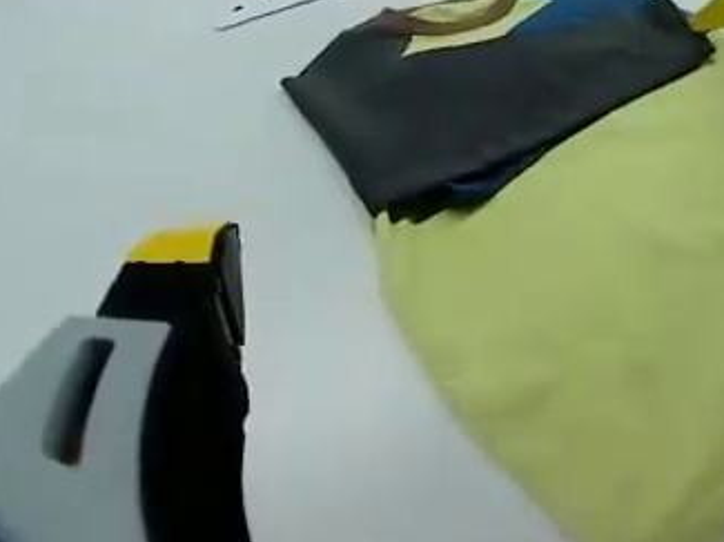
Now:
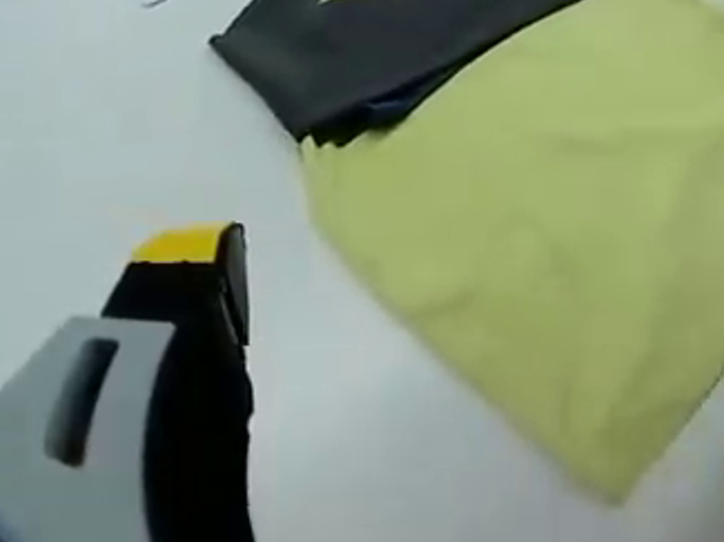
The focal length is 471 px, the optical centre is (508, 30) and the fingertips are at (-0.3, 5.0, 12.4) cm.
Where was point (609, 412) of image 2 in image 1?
[661, 524]
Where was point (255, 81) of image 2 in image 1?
[328, 137]
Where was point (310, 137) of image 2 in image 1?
[386, 212]
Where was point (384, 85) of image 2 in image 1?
[468, 162]
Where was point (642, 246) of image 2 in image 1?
[722, 355]
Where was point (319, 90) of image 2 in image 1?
[398, 158]
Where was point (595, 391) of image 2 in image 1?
[652, 504]
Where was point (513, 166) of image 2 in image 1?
[598, 263]
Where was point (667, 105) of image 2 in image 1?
out of view
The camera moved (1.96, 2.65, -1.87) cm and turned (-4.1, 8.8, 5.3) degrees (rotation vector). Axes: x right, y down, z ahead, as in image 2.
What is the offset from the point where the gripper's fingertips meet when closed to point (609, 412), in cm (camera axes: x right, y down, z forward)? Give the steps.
Same point in image 1: (661, 524)
Lens distortion: too large to triangulate
Estimated depth ≈ 13.7 cm
Right of the camera ≈ 4.0 cm
Down from the camera ≈ 15.1 cm
Offset = (right, down, depth) - fingertips = (4.0, 15.1, 13.7) - (-0.3, 5.0, 12.4) = (4.3, 10.1, 1.3) cm
Between the fingers? no
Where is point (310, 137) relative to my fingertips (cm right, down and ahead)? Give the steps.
Same point in image 1: (386, 212)
Lens distortion: too large to triangulate
Estimated depth ≈ 24.2 cm
Right of the camera ≈ -11.1 cm
Down from the camera ≈ 6.0 cm
Offset = (right, down, depth) - fingertips = (-11.1, 6.0, 24.2) - (-0.3, 5.0, 12.4) = (-10.8, 1.0, 11.8) cm
Between the fingers? no
